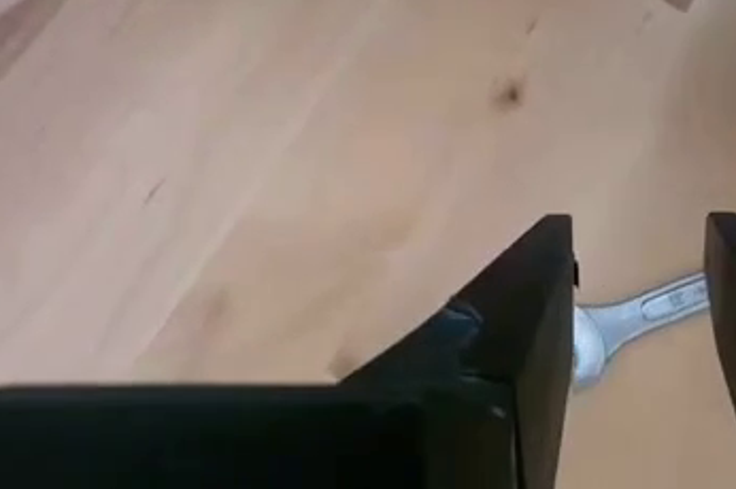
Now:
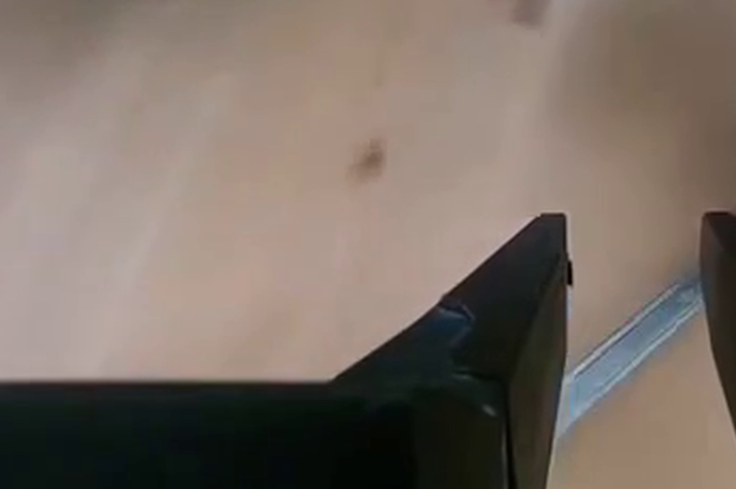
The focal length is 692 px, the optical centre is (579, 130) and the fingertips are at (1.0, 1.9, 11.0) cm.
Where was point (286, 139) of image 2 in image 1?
[441, 60]
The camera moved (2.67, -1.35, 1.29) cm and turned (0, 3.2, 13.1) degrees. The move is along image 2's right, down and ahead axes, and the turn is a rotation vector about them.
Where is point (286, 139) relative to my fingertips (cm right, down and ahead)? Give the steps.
In image 1: (441, 60)
Lens distortion: small
With the camera's turn undone = (441, 60) rotated by (0, -3.2, -13.1) degrees = (388, 97)
Disparity in x = 388 − 286 = 102 px
Pixels from centre = 388 − 579 = -191 px
Depth = (focal length × move right − pixels from centre × move ahead) / disparity = (692 × 2.67 − (-191) × 1.29) / 102 = (1847.64 − (-246.39)) / 102 = 2094.03 / 102 = 20.5 cm
Right of the camera = (x − centre x) × depth / focal length = (286 − 579) × 20.5 / 692 = -8.7 cm
Down from the camera = (y − centre y) × depth / focal length = (139 − 130) × 20.5 / 692 = 0.3 cm
From the fingertips = (right, down, depth) − fingertips = (-8.7, 0.3, 20.5) − (1.0, 1.9, 11.0) = (-9.7, -1.6, 9.5) cm
Between the fingers? no
